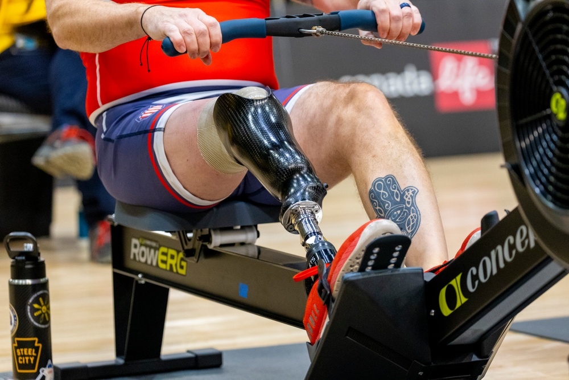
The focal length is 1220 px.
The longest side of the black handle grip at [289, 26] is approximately 1.4 feet.
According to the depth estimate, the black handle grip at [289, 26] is 6.8 feet from the camera.
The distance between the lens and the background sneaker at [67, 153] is 14.2 feet.
